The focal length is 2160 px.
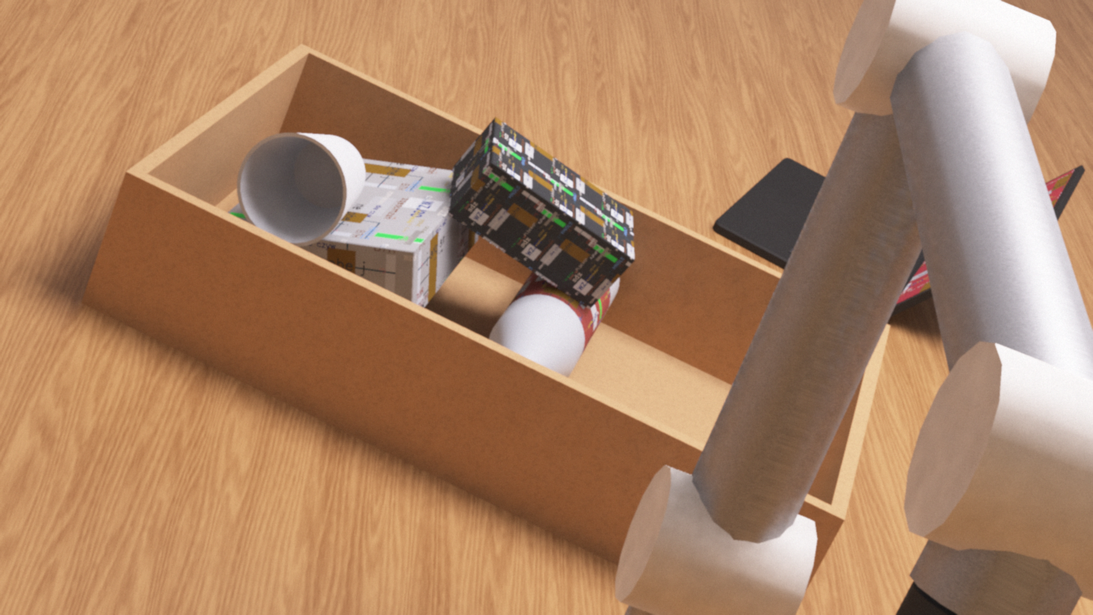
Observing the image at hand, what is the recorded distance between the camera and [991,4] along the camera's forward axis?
50.81 inches

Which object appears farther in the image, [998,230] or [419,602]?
[419,602]

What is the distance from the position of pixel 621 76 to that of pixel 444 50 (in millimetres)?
267

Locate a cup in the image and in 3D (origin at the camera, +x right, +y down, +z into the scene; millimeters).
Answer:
(300, 185), at (-204, -101, 1789)

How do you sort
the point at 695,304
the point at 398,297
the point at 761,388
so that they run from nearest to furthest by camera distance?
1. the point at 761,388
2. the point at 398,297
3. the point at 695,304

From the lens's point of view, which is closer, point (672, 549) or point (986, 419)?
point (986, 419)

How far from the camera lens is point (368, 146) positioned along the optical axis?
6.576 feet

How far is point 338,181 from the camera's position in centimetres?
178.2

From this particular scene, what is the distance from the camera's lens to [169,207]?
1636 mm

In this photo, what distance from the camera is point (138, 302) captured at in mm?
1672

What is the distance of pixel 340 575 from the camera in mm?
1502

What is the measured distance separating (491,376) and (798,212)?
0.90m

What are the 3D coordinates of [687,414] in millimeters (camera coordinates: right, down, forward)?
(125, 95, 1919)

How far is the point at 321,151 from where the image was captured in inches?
70.06

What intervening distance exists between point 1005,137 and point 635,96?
1455mm

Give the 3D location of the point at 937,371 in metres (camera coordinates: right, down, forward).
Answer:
(0.404, 0.067, 2.232)

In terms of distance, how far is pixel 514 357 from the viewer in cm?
161.7

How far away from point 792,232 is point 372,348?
85.4 centimetres
